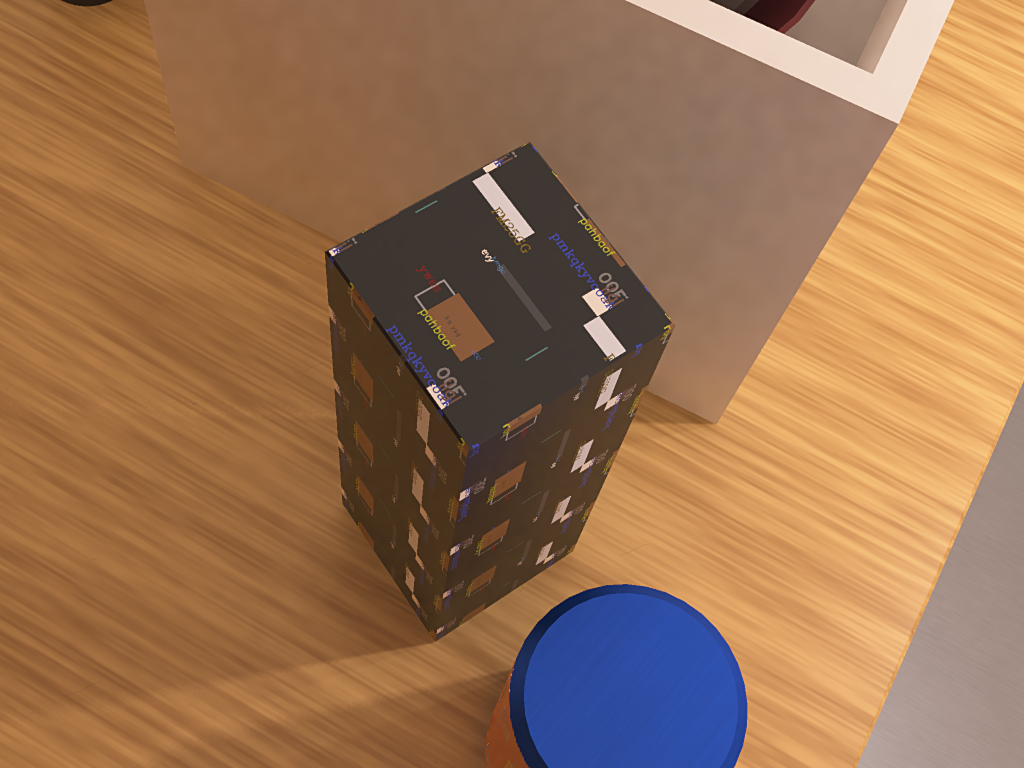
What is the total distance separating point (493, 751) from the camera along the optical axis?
0.472 m

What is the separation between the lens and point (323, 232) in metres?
0.593

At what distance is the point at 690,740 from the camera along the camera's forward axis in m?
0.410

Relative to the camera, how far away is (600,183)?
46.4 centimetres

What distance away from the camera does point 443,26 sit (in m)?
0.431

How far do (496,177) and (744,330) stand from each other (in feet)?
0.534

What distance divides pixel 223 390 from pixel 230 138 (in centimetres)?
10.4

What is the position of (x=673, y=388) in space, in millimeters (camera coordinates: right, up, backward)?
(67, -2, -565)

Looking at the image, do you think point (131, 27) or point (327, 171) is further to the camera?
point (131, 27)

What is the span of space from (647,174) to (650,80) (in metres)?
0.046

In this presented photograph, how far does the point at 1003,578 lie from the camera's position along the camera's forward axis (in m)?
1.556

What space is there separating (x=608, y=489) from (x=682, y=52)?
21.8 centimetres

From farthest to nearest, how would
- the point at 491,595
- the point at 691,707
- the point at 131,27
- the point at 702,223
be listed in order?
the point at 131,27 → the point at 491,595 → the point at 702,223 → the point at 691,707

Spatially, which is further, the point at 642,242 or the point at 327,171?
the point at 327,171

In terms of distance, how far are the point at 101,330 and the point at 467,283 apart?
263mm

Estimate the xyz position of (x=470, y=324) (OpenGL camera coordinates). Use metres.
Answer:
(-0.011, 0.015, -0.352)

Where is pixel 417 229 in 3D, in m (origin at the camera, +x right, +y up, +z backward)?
(-0.025, 0.041, -0.362)

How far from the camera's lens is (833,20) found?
664 mm

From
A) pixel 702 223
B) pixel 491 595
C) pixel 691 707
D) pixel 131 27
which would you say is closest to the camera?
pixel 691 707

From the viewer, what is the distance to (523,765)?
413 millimetres

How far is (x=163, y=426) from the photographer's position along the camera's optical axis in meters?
0.551

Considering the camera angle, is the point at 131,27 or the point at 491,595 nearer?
the point at 491,595

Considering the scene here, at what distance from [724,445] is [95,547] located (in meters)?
0.258
